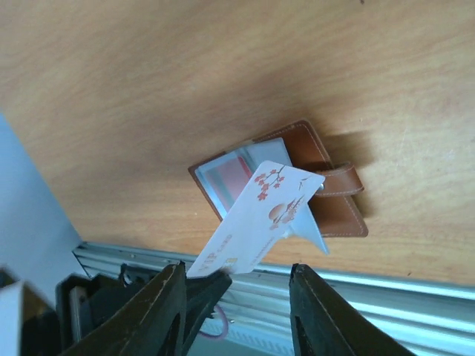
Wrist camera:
Is the robot's gripper left of the thin card at pixel (279, 189) in this frame? Yes or no? Yes.
Is the card holder at pixel (337, 215) out of reach for the gripper fingertips if they can only go 100 millimetres in a straight line? Yes or no? Yes.
Does pushing the gripper 32 millimetres ahead make its fingertips overshoot the thin card at pixel (279, 189)? Yes or no? No.
